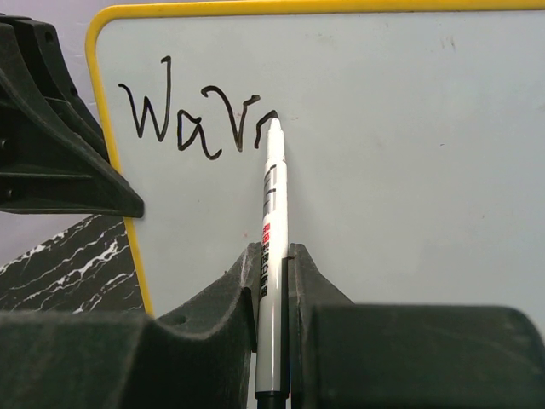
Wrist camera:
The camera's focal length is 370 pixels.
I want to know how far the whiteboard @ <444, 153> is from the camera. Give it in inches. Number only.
6.6
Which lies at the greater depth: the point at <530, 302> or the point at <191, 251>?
point at <191, 251>
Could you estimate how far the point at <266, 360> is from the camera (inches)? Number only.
3.9
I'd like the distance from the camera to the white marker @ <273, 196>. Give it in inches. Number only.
5.9
